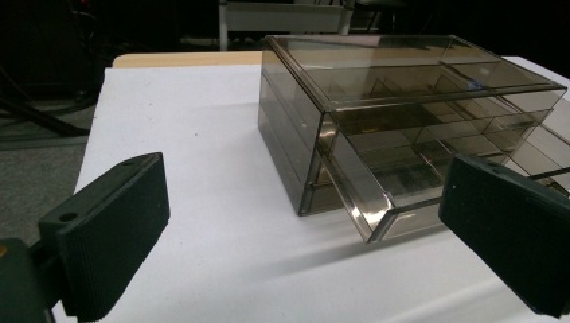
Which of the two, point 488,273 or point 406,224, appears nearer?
point 406,224

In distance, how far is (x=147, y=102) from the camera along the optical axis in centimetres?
35.6

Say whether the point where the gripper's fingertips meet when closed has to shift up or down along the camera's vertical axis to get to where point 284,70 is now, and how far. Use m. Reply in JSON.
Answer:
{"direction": "up", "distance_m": 0.080}

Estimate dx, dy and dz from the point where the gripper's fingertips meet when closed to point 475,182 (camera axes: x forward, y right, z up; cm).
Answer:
(-2.9, 4.5, 0.0)

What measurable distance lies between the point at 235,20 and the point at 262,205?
147.5 centimetres

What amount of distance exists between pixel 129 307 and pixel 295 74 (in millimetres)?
198

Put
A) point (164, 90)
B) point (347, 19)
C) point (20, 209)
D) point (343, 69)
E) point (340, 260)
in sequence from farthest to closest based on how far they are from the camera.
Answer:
point (347, 19) > point (20, 209) > point (164, 90) > point (343, 69) > point (340, 260)

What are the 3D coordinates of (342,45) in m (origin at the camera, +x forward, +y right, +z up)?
(0.289, 0.058, 0.115)

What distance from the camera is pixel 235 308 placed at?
19.8cm

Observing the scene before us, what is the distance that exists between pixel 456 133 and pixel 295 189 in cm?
14.6

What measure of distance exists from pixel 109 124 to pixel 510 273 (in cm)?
35.6

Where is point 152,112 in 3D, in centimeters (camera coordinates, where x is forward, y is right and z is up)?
(34.4, -15.6, 5.8)

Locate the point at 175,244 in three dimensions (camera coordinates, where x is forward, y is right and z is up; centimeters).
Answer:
(22.6, -8.4, -6.5)

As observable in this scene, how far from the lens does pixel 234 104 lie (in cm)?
38.2

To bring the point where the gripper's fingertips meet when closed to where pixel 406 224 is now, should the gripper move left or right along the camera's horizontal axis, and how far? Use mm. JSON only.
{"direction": "right", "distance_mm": 59}

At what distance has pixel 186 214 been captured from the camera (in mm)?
248

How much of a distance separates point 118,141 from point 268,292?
0.216 meters

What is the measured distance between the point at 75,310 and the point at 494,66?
1.195ft

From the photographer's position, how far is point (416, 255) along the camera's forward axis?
0.799 ft

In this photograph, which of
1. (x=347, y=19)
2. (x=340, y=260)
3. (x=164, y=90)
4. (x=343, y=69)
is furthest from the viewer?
(x=347, y=19)

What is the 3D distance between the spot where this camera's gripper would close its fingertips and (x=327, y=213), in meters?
0.164

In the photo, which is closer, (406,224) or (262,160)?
(406,224)

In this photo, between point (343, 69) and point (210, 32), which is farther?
point (210, 32)

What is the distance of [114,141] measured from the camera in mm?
299

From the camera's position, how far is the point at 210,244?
23.0 cm

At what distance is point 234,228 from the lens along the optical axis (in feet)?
0.801

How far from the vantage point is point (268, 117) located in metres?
0.303
